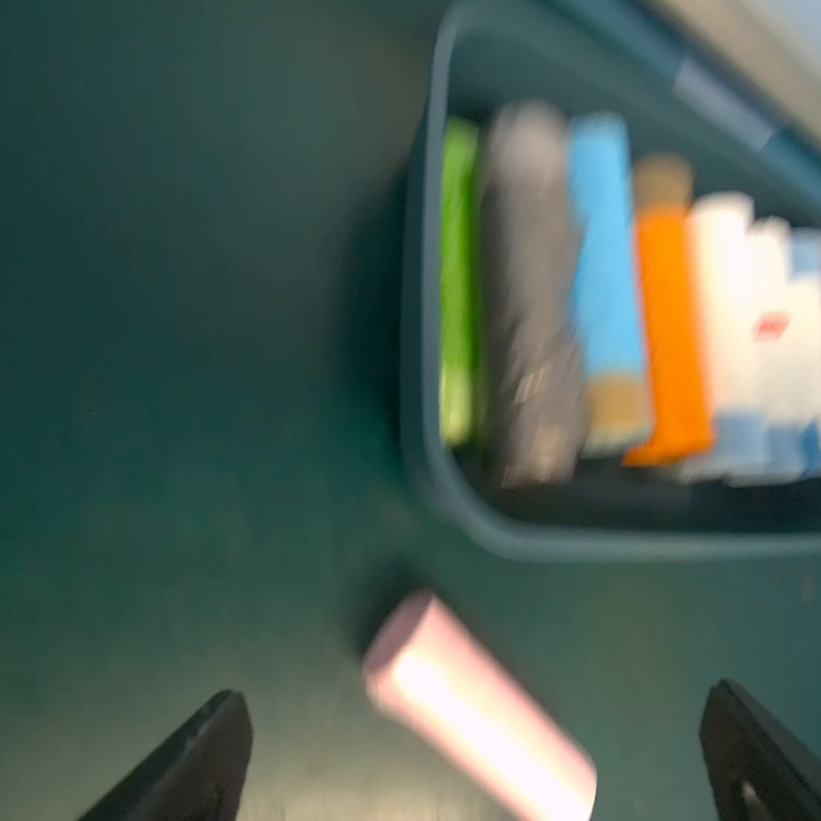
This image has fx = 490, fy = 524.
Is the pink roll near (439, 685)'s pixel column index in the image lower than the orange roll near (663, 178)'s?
Yes
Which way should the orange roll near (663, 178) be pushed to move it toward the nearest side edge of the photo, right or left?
Right
